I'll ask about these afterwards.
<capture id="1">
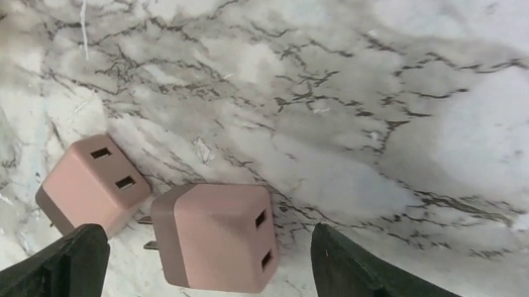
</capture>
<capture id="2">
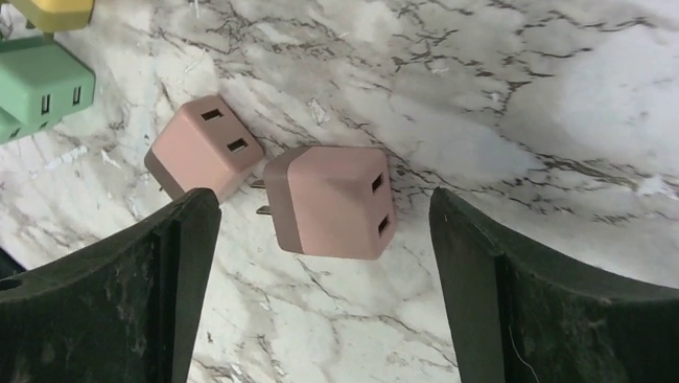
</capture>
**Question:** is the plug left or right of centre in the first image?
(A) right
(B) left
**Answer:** (B)

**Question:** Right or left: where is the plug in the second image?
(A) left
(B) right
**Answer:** (A)

